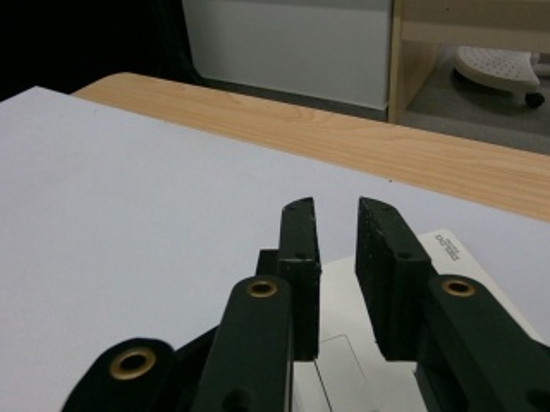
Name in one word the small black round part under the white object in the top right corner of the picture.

Wheel

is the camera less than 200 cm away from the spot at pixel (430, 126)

Yes

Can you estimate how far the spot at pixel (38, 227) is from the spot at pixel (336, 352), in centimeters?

20.9 cm

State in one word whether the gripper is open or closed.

Open

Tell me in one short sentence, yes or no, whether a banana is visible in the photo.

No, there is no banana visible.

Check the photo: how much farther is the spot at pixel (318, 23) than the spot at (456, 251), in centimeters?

117.6 cm

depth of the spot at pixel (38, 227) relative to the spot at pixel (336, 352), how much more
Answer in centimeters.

11.8 cm

